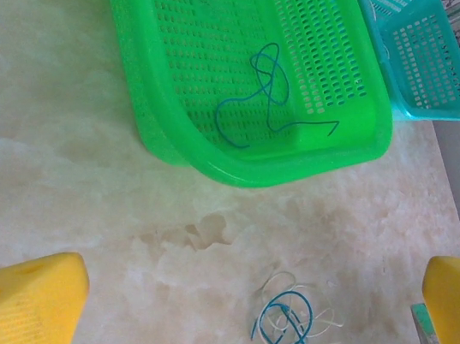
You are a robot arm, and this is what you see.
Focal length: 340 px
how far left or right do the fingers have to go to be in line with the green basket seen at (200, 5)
Approximately 2.2in left.
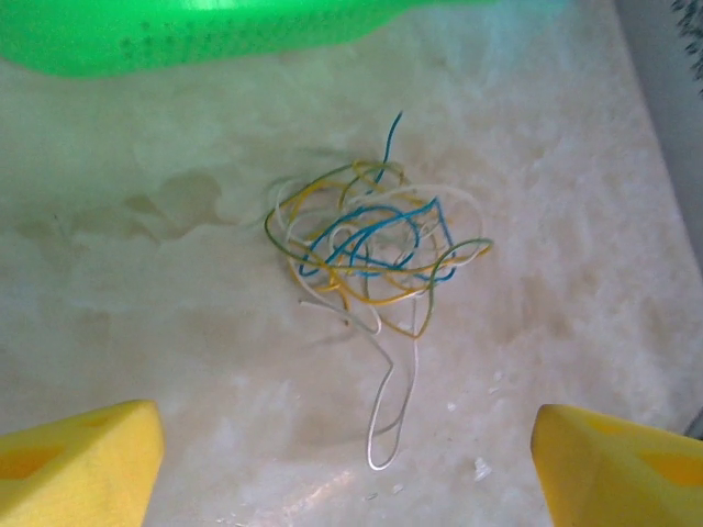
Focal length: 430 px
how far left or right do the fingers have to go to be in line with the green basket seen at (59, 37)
Approximately 3.4in left.
